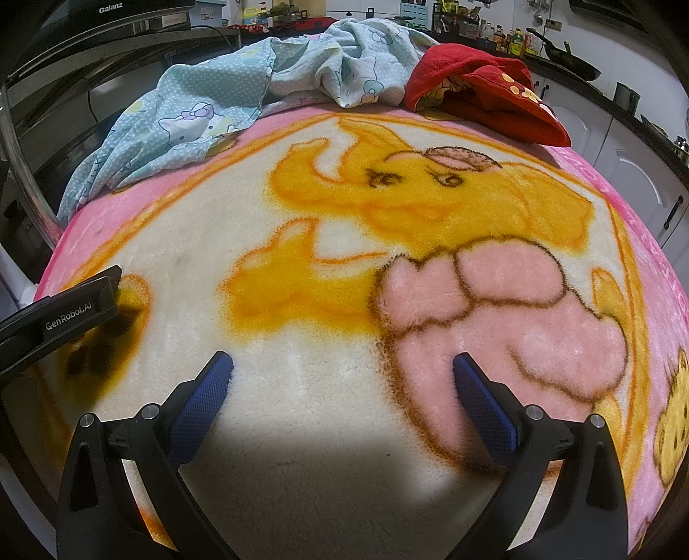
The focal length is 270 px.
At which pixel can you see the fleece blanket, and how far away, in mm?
[345,388], 99 mm

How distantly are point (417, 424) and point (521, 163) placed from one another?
0.285 m

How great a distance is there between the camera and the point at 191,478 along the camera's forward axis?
0.072 metres

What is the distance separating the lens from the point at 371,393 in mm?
97

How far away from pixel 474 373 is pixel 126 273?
0.204m

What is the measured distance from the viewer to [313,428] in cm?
8.9

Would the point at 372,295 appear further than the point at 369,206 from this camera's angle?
No

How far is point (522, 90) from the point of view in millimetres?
194

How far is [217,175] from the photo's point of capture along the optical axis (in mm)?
195

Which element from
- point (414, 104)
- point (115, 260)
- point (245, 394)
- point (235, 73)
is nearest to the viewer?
point (245, 394)

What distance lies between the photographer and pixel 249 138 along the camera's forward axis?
9.38 inches

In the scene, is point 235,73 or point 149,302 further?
point 235,73

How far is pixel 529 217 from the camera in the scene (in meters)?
0.164

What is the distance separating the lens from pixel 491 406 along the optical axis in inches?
2.82

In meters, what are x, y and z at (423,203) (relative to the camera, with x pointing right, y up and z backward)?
(0.054, 0.053, -0.165)

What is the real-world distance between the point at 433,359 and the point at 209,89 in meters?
0.367

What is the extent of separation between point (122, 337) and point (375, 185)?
189 mm

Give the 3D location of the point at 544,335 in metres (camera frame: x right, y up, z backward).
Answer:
(0.108, -0.028, -0.108)
